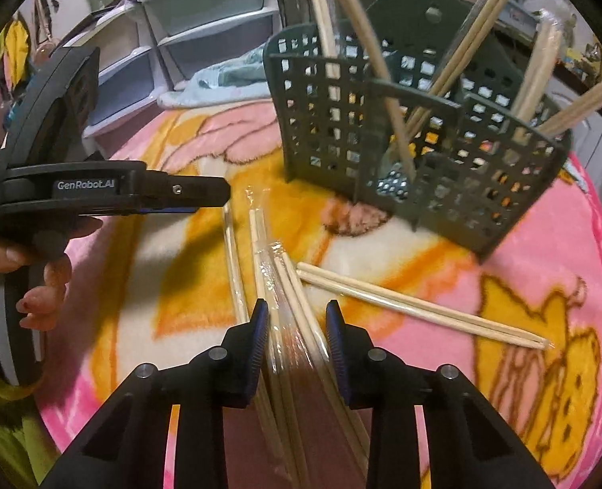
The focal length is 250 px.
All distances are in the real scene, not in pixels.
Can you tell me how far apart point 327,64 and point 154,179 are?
0.108m

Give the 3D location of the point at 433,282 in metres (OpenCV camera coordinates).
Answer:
(0.085, 0.024, 0.140)

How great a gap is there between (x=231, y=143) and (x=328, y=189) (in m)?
0.127

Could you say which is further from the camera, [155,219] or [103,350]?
[155,219]

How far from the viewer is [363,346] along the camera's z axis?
0.083 meters

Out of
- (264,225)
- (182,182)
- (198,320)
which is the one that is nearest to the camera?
(182,182)

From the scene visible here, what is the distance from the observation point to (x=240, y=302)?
142 mm

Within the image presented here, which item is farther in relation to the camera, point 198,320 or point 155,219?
point 155,219

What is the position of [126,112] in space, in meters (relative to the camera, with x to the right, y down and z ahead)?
(-0.526, -0.403, 0.526)

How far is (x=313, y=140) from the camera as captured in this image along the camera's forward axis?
0.157 meters

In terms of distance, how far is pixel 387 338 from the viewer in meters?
0.126

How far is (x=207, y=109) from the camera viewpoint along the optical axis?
1.001 ft

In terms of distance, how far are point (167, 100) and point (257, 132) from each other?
23.2cm

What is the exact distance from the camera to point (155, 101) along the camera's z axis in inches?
21.21

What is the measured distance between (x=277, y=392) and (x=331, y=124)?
15.7 centimetres

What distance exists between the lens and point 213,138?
0.252m

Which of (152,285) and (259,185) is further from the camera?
(259,185)

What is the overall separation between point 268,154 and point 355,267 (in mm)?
139

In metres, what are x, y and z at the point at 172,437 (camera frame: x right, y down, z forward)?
(-0.077, 0.116, 0.097)

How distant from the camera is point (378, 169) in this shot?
149 millimetres

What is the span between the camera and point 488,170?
9.9cm

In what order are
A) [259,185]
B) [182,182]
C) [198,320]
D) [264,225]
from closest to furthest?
[182,182] → [198,320] → [264,225] → [259,185]

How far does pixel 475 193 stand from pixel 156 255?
0.228m
